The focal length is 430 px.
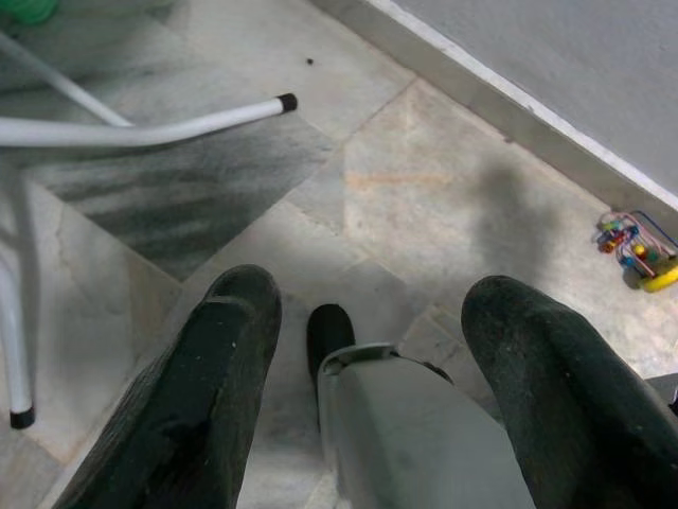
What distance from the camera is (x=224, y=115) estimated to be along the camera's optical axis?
0.596m

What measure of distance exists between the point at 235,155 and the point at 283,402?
1.233 ft

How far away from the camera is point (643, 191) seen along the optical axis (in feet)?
2.050

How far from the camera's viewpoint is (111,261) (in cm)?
63.1

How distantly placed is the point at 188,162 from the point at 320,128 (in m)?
0.210

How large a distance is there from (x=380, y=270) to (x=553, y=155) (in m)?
0.326

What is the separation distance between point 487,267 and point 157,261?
1.635ft

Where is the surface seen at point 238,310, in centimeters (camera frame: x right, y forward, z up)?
(-1.8, 7.3, -1.0)

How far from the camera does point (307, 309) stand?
63.9 centimetres

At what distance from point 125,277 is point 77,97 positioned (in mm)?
255

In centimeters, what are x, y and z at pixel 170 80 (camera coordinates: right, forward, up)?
(-27.3, 67.4, 27.5)

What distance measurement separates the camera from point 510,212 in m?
0.673

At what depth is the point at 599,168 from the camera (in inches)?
25.06

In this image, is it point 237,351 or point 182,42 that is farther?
point 182,42

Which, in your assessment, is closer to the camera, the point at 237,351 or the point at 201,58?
the point at 237,351

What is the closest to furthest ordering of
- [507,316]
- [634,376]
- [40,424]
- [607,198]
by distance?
[634,376], [507,316], [40,424], [607,198]

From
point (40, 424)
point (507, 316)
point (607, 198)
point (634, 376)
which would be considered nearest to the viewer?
point (634, 376)

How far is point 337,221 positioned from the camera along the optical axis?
0.658 m

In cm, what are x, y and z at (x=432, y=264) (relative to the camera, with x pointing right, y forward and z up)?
(13.7, 65.8, -1.5)

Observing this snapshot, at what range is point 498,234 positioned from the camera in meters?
0.668

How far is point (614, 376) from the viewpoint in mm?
61

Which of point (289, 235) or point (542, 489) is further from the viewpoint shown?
point (289, 235)

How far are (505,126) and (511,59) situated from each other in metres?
0.126
